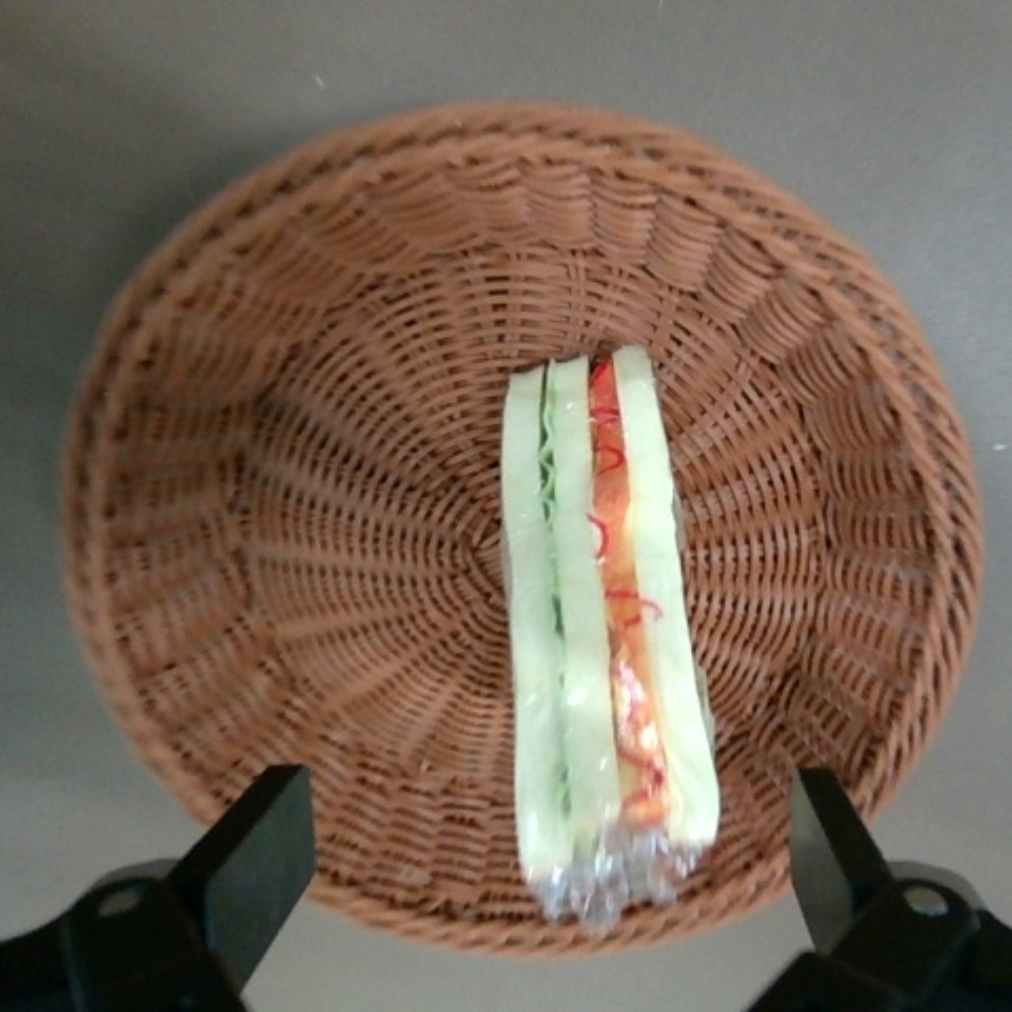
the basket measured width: 28.8 cm
